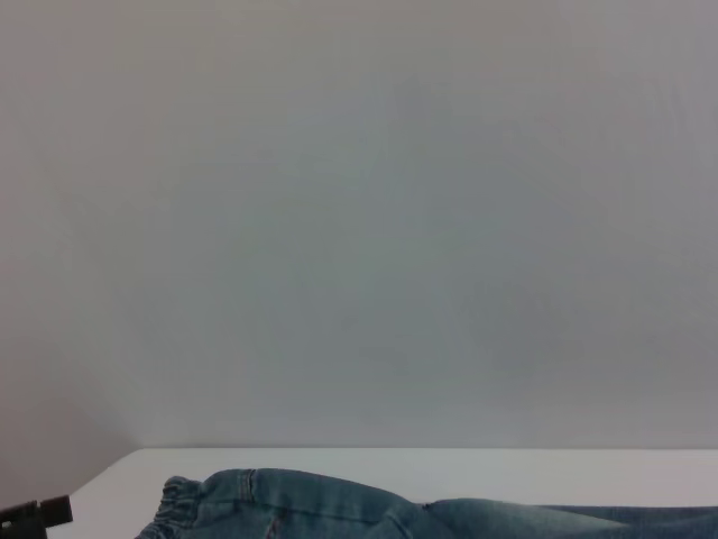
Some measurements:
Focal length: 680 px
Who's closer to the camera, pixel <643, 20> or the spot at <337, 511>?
Pixel <643, 20>
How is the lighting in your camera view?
The lighting is dim and soft, leaving the upper part of the view a dull grey.
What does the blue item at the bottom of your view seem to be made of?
It seems to be made of denim fabric.
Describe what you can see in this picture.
A blue denim garment with a gathered elastic-looking end lies on a white surface in front of a plain grey wall, with a dark piece at the lower left edge that may be part of the gripper.
